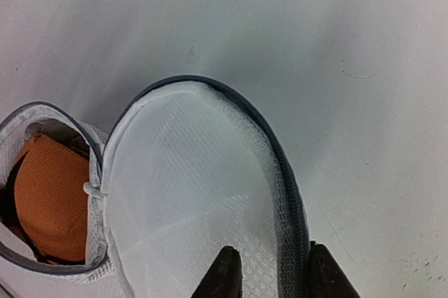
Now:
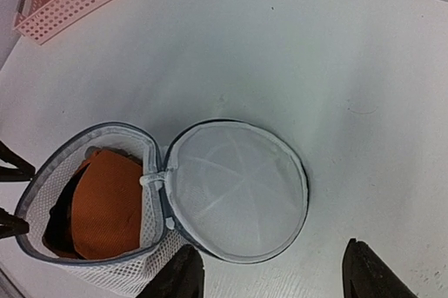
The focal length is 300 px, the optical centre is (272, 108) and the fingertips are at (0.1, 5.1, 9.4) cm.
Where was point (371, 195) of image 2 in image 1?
[363, 175]
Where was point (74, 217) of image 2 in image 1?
[19, 216]
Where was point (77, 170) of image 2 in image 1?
[17, 158]
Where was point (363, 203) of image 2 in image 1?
[354, 184]
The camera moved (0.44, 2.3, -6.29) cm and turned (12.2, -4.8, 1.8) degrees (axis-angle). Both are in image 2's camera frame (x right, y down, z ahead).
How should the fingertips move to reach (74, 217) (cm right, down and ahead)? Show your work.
In image 1: (19, 216)
Lens distortion: too large to triangulate
Depth by eye ≈ 23.2 cm
Right of the camera ≈ -19.1 cm
Down from the camera ≈ 10.5 cm
From the fingertips = (right, down, depth) − fingertips = (-19.1, 10.5, 23.2) − (0.1, 5.1, 9.4) = (-19.2, 5.4, 13.8) cm
Would the fingertips close on that exact spot? no
